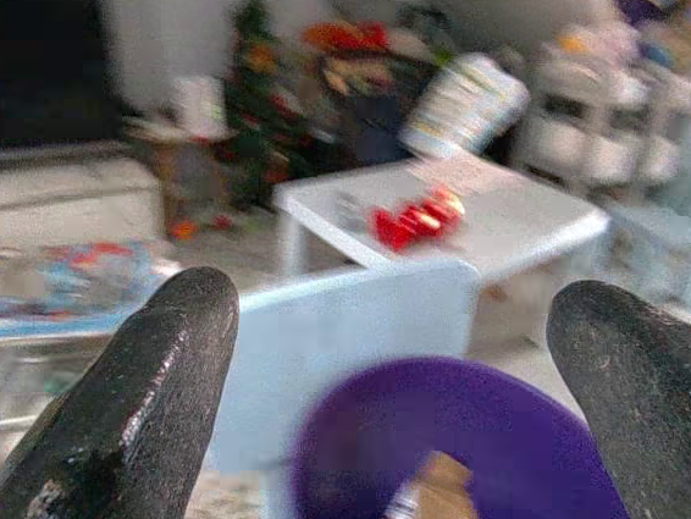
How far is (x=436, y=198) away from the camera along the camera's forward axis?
1.016 m

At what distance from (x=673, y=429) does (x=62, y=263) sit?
1447mm

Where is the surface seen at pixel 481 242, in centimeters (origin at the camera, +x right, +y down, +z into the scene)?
(28.7, -3.6, 103.8)

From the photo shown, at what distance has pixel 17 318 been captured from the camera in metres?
0.992

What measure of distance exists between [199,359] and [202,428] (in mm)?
12

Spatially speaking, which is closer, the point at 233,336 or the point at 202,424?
the point at 202,424

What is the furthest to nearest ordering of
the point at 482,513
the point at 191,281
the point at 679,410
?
1. the point at 482,513
2. the point at 191,281
3. the point at 679,410

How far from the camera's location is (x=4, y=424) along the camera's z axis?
3.441ft

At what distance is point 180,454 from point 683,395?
6.9 centimetres

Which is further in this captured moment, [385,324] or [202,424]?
[385,324]

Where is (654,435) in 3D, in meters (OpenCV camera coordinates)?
(0.044, 0.025, 0.069)

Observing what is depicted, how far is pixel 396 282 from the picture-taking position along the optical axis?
576 mm

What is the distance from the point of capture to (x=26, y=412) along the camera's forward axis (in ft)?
3.655

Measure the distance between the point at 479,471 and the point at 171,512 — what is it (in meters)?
0.529

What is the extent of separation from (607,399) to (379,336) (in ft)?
1.679

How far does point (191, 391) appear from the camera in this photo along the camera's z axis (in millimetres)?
74

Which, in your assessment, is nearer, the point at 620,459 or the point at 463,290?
the point at 620,459

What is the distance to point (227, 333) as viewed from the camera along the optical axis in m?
0.096

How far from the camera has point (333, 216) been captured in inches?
42.51

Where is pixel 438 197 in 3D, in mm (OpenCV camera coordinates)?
(193, -129, 1019)

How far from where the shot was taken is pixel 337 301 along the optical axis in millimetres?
540

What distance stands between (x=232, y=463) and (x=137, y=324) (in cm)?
51.2

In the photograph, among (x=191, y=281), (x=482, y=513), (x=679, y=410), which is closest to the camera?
(x=679, y=410)
